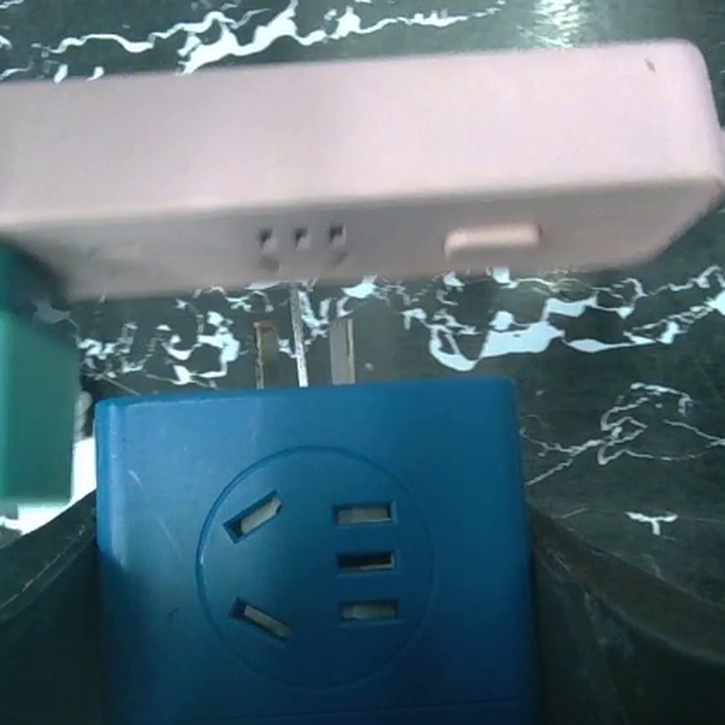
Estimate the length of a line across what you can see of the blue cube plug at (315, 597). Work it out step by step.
Actual size ≈ 5.6 cm
Edges: (104, 604), (531, 590)
Apparent size = sqrt((531 - 104)^2 + (604 - 590)^2) = 427 px
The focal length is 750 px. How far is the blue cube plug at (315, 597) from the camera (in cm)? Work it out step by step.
Depth = focal length * actual size / apparent size = 750 * 5.6 / 427 = 9.8 cm
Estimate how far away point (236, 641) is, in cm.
9.5
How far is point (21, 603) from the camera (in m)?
0.084
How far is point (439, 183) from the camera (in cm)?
11.2
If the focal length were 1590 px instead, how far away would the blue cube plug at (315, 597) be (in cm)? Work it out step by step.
Depth = focal length * actual size / apparent size = 1590 * 5.6 / 427 = 20.9 cm
